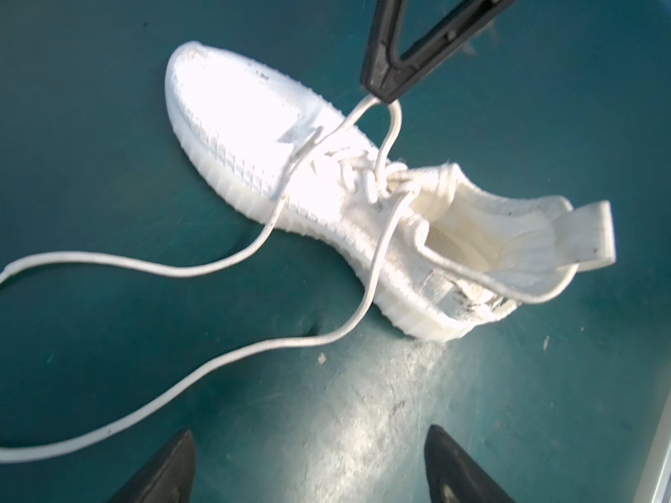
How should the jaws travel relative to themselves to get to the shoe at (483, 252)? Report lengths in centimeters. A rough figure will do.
9 centimeters right, 3 centimeters up, 7 centimeters forward
